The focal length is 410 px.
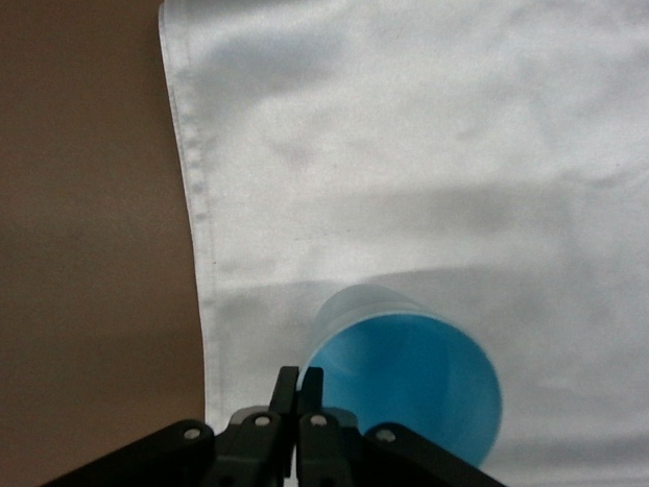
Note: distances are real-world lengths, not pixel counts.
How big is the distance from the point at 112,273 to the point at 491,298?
23.5 cm

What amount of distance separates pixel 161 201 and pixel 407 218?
149 millimetres

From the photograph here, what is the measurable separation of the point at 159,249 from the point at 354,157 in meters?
0.131

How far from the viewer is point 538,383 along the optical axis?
0.254 metres

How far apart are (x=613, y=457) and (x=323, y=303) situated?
211mm

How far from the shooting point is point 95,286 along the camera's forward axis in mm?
246

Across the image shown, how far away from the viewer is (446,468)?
0.096 meters

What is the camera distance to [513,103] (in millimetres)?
243

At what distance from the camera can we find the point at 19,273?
244 millimetres

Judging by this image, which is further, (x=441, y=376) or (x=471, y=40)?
(x=471, y=40)

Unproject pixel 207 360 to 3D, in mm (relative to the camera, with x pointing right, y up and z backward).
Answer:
(-73, -72, -249)

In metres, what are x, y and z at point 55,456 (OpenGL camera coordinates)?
(-0.169, -0.134, -0.251)

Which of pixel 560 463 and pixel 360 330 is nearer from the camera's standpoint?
pixel 360 330

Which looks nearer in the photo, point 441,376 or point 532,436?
point 441,376

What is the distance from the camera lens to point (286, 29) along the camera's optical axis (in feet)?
0.740

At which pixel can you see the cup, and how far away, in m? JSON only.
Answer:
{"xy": [406, 381], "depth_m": 0.210}

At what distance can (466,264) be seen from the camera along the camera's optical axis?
250mm

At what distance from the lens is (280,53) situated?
8.99 inches
